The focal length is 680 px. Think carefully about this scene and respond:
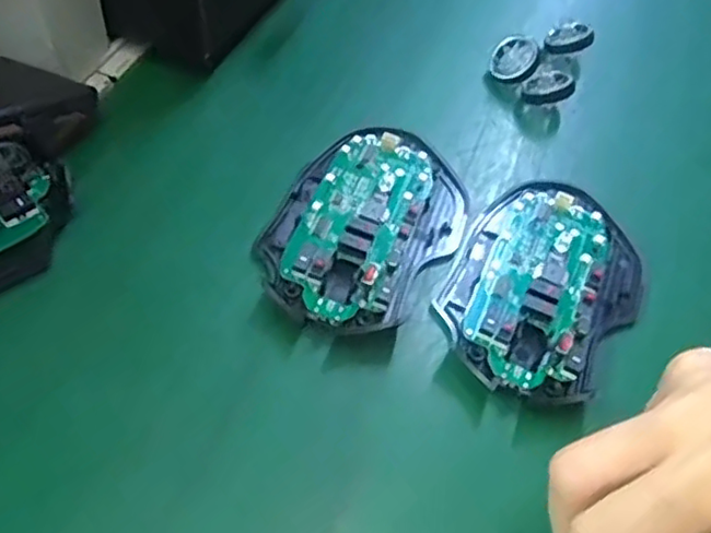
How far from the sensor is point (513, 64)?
1.188 ft

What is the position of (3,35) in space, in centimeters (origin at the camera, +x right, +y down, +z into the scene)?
(-15.4, -10.1, 29.9)

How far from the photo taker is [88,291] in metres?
0.271

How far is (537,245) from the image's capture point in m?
0.290

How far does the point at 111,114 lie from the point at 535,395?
0.233 meters

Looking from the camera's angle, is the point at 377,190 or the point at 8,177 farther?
the point at 377,190

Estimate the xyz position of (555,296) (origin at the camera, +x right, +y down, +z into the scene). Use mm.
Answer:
(79, 12, 270)

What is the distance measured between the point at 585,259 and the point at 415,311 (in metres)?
0.079

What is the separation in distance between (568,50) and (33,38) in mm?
270

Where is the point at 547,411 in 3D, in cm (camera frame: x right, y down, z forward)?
(7.1, 5.4, 25.3)

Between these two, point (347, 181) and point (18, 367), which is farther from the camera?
point (347, 181)

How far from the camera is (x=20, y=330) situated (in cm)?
26.2

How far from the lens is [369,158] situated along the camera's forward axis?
30.8 centimetres

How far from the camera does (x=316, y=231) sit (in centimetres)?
28.2

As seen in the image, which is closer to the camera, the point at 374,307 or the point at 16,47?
the point at 374,307

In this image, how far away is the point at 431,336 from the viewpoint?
10.45 inches

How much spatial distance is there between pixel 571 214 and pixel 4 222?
0.770ft

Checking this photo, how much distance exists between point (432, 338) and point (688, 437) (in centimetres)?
10.8

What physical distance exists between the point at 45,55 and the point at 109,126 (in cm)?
4.1

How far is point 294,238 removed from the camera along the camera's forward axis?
278mm

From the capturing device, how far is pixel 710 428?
0.172m
